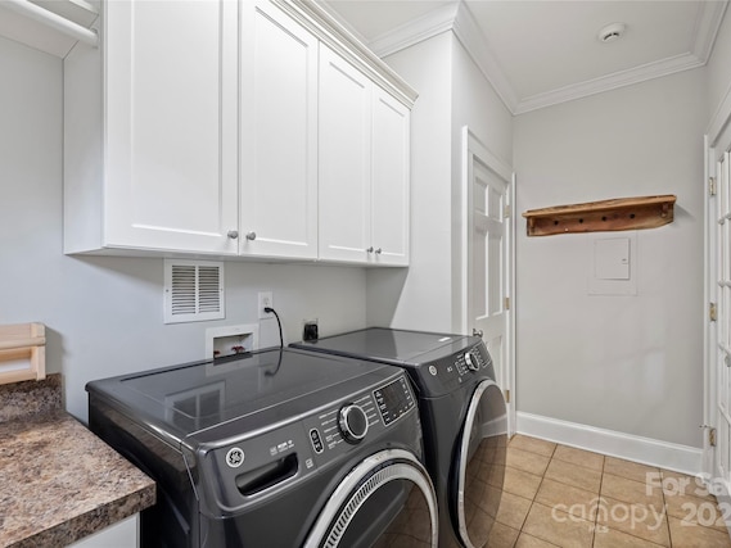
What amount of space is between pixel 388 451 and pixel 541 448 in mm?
2289

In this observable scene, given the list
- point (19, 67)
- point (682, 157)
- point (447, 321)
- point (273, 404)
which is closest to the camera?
point (273, 404)

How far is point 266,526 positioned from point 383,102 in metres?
1.77

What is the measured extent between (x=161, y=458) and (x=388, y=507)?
0.52 meters

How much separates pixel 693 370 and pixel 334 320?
229cm

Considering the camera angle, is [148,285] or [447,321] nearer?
[148,285]

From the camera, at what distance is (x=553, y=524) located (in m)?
1.87

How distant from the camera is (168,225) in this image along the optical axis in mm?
1014

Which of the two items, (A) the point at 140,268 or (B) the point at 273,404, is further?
(A) the point at 140,268

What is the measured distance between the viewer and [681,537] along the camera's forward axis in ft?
5.87

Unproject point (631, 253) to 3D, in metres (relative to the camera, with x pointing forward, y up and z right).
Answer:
(2.53, 0.14, 1.81)

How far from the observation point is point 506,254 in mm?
2834

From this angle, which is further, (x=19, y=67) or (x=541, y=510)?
(x=541, y=510)

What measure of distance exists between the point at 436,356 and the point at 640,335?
1.97 meters

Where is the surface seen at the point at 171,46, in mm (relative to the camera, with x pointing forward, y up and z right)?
(1007, 610, -520)

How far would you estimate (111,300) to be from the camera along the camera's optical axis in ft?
3.83

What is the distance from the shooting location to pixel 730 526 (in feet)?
5.80

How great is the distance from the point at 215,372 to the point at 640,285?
268 cm

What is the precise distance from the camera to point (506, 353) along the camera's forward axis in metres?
2.82

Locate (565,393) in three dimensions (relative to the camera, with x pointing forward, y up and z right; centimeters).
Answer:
(275, -88, 148)

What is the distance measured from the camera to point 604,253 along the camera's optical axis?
261 centimetres

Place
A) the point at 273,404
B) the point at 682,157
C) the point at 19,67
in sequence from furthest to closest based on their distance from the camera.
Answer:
1. the point at 682,157
2. the point at 19,67
3. the point at 273,404

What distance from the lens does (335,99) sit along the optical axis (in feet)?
5.11
